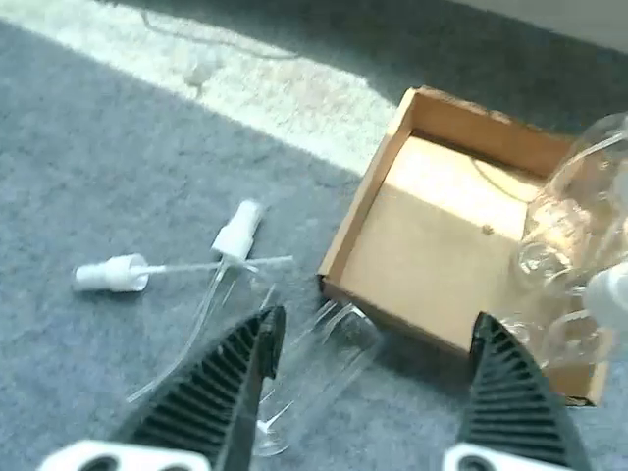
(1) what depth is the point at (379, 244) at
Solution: about 0.291 meters
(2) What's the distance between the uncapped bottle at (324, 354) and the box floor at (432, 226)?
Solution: about 0.110 meters
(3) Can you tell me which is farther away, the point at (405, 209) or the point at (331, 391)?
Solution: the point at (405, 209)
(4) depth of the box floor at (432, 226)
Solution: about 0.296 meters
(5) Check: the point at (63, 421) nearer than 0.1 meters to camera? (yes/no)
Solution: no
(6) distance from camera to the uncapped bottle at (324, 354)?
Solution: about 0.265 meters
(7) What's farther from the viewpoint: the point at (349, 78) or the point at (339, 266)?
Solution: the point at (349, 78)
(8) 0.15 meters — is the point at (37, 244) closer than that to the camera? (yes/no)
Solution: no
